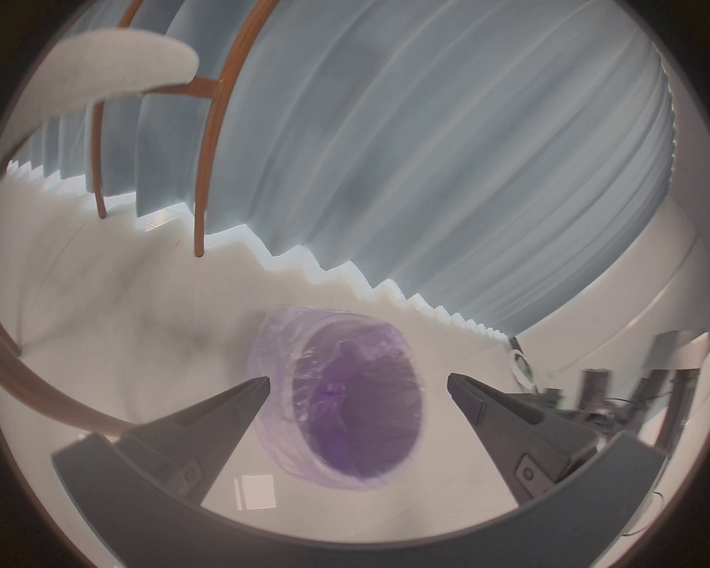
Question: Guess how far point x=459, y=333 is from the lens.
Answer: Roughly 104.7 cm.

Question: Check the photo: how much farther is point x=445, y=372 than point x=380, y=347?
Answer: Roughly 42.5 cm.

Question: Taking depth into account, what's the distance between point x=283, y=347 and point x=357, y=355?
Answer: Roughly 16.3 cm.

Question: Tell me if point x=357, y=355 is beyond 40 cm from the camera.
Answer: No.

